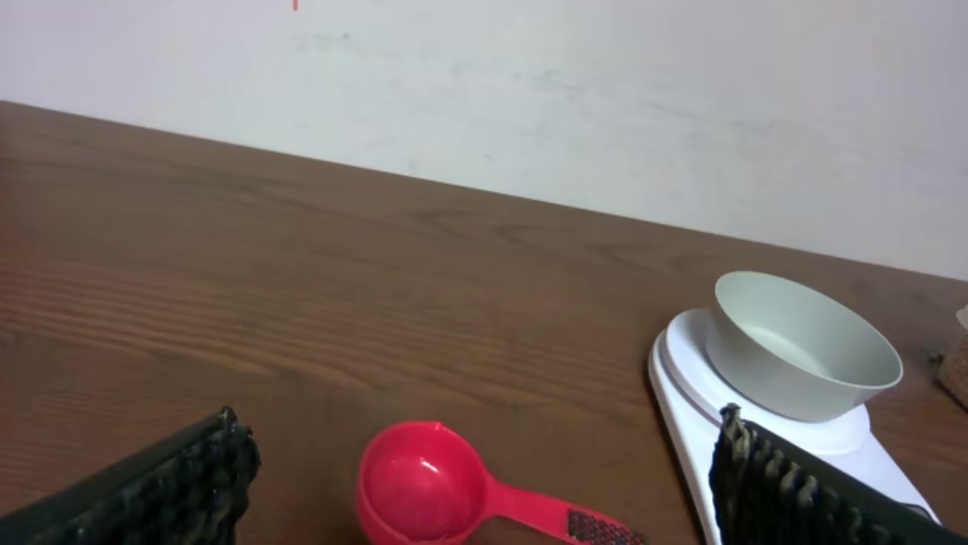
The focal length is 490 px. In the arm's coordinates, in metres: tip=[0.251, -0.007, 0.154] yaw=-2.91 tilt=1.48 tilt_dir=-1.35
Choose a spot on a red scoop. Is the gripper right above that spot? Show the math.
Red scoop: at (428, 491)
Spot straight below the gripper: below the picture
Error right in the picture: about -0.001 m
Error up in the picture: about 0.093 m
Picture right, in the arm's axes = (cos(yaw), sin(yaw)) = (cos(-2.91), sin(-2.91)) = (-0.973, -0.230)
Picture up, in the arm's axes = (-sin(yaw), cos(yaw)) = (0.230, -0.973)
Move = error right * picture right + error up * picture up = -0.001 * (-0.973, -0.230) + 0.093 * (0.230, -0.973) = (0.022, -0.090) m
Goal = tip + move = (0.251, -0.007) + (0.022, -0.090) = (0.273, -0.097) m
Length of the move = sqrt(0.022^2 + (-0.090)^2) = 0.093 m
Lined up (within 0.02 m)? 0.093 >= 0.02, so no
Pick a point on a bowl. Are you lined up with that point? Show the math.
Bowl: at (822, 379)
Spot straight below the gripper: below the picture
Error right in the picture: about 0.209 m
Error up in the picture: about 0.142 m
Picture right, in the arm's axes = (cos(yaw), sin(yaw)) = (cos(-2.91), sin(-2.91)) = (-0.973, -0.230)
Picture up, in the arm's axes = (-sin(yaw), cos(yaw)) = (0.230, -0.973)
Move = error right * picture right + error up * picture up = 0.209 * (-0.973, -0.230) + 0.142 * (0.230, -0.973) = (-0.171, -0.186) m
Goal = tip + move = (0.251, -0.007) + (-0.171, -0.186) = (0.080, -0.193) m
Length of the move = sqrt((-0.171)^2 + (-0.186)^2) = 0.253 m
Lined up (within 0.02 m)? 0.253 >= 0.02, so no
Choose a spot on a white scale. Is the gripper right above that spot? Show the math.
White scale: at (693, 392)
Spot straight below the gripper: below the picture
Error right in the picture: about 0.161 m
Error up in the picture: about 0.168 m
Picture right, in the arm's axes = (cos(yaw), sin(yaw)) = (cos(-2.91), sin(-2.91)) = (-0.973, -0.230)
Picture up, in the arm's axes = (-sin(yaw), cos(yaw)) = (0.230, -0.973)
Move = error right * picture right + error up * picture up = 0.161 * (-0.973, -0.230) + 0.168 * (0.230, -0.973) = (-0.118, -0.200) m
Goal = tip + move = (0.251, -0.007) + (-0.118, -0.200) = (0.133, -0.207) m
Length of the move = sqrt((-0.118)^2 + (-0.200)^2) = 0.232 m
Lined up (within 0.02 m)? 0.232 >= 0.02, so no
